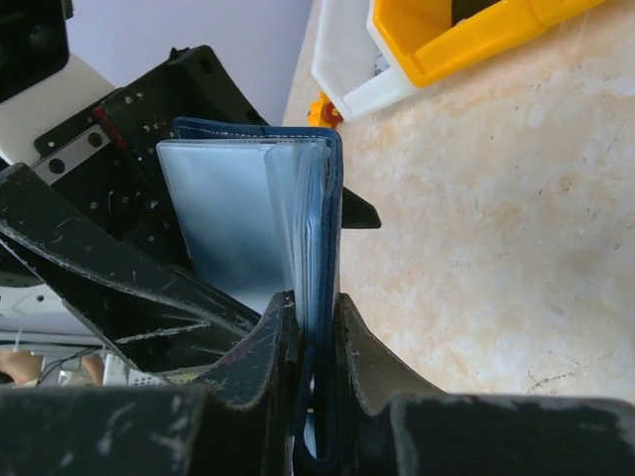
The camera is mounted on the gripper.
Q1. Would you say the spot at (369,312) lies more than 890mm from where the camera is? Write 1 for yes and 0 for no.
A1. 0

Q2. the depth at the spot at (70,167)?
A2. 177mm.

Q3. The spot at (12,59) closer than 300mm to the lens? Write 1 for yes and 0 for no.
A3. 1

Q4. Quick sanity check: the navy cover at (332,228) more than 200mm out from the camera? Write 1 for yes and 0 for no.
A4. 0

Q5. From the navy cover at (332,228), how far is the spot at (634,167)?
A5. 197mm.

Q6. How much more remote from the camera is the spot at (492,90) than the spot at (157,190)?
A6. 124mm.

